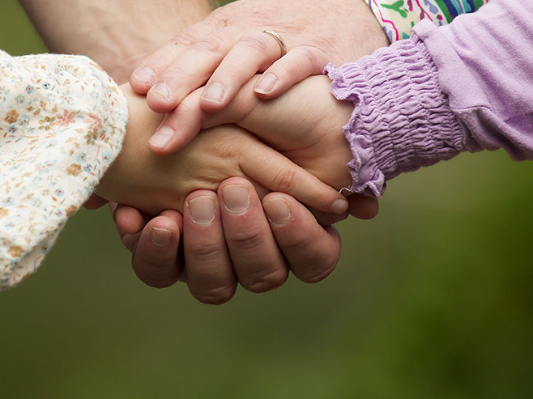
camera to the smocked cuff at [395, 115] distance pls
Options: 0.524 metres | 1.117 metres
0.524 metres
